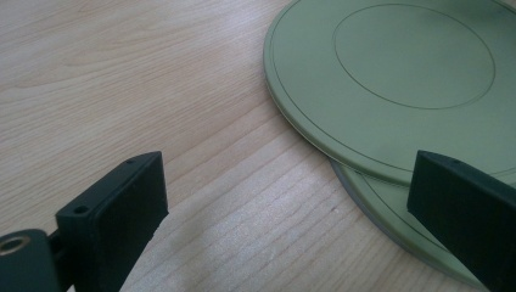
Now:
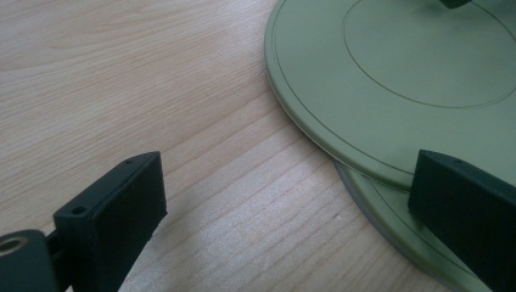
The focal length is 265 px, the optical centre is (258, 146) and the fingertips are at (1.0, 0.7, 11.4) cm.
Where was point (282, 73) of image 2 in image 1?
[281, 83]
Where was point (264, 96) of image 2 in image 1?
[265, 104]
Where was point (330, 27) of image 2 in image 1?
[323, 40]
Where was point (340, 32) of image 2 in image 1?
[332, 44]
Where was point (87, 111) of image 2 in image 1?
[103, 122]
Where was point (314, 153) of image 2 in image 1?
[312, 154]
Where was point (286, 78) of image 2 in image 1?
[285, 87]
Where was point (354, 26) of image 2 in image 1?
[345, 38]
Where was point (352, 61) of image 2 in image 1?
[344, 70]
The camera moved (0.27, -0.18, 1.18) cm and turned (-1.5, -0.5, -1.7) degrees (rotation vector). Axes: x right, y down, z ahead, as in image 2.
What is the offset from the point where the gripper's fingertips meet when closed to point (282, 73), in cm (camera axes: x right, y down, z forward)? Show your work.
Same point in image 1: (281, 83)
Lens distortion: small
Without the rotation = (281, 83) rotated by (1.5, 0.5, 1.7) degrees = (285, 76)
Parallax in x = 285 - 282 = 3 px, too small to triangulate
Depth by eye ~ 10.9 cm
Right of the camera = (x - centre x) * depth / focal length = (282 - 258) * 10.9 / 265 = 1.0 cm
Down from the camera = (y - centre y) * depth / focal length = (73 - 146) * 10.9 / 265 = -3.0 cm
Offset = (right, down, depth) - fingertips = (1.0, -3.0, 10.9) - (1.0, 0.7, 11.4) = (0.0, -3.7, -0.5) cm
Between the fingers? no
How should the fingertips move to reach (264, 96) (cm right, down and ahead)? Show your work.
Same point in image 1: (265, 104)
Lens distortion: small
Without the rotation = (265, 104) rotated by (1.5, 0.5, 1.7) degrees = (269, 97)
Parallax in x = 269 - 264 = 5 px, too small to triangulate
Depth by eye ~ 13.5 cm
Right of the camera = (x - centre x) * depth / focal length = (264 - 258) * 13.5 / 265 = 0.3 cm
Down from the camera = (y - centre y) * depth / focal length = (96 - 146) * 13.5 / 265 = -2.5 cm
Offset = (right, down, depth) - fingertips = (0.3, -2.5, 13.5) - (1.0, 0.7, 11.4) = (-0.7, -3.2, 2.1) cm
Between the fingers? no
